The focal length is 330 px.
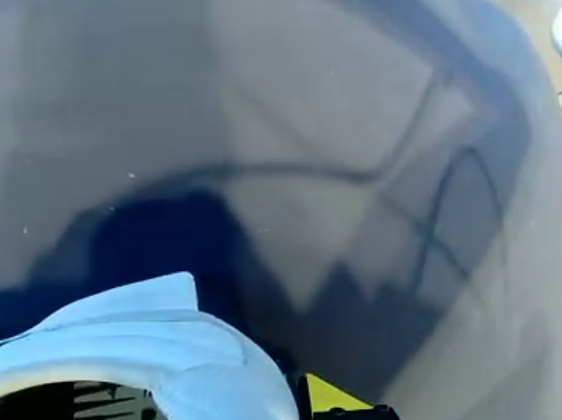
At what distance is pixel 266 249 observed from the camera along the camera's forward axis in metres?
0.171

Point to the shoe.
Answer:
(183, 374)

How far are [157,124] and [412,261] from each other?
17.8cm

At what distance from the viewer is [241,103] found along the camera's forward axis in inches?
7.16

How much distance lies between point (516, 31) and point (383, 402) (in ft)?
1.965

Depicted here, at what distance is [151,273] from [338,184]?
11.7 centimetres

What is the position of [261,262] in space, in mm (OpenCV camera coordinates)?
(-10, 28, 168)

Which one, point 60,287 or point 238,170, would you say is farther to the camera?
point 238,170

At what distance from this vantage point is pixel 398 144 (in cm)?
21.7

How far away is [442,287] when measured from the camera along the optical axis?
8.26 inches

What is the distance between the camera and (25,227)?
129 mm

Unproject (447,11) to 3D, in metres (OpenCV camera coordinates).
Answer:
(0.192, -0.244, 0.295)

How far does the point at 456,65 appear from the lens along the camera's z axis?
0.272 m

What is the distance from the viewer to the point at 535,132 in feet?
1.048

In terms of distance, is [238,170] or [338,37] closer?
[238,170]

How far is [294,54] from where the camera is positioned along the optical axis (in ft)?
0.662

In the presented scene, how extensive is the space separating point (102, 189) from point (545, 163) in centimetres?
46.9
